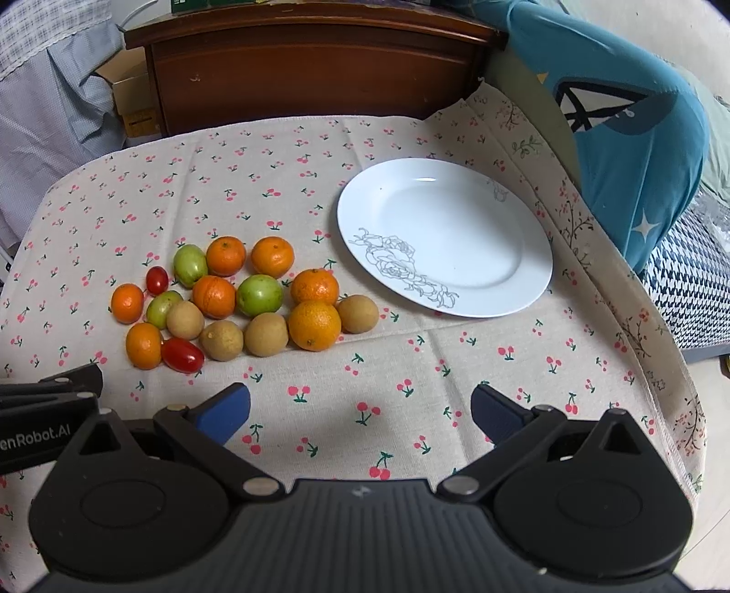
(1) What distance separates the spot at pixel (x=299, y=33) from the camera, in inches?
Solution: 12.1
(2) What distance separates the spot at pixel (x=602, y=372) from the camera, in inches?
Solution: 9.1
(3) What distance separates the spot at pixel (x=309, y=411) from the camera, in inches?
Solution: 7.9
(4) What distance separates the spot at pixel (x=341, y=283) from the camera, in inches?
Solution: 10.2
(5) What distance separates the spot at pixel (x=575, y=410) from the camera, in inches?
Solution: 8.3
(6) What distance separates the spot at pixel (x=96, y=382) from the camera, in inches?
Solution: 5.4
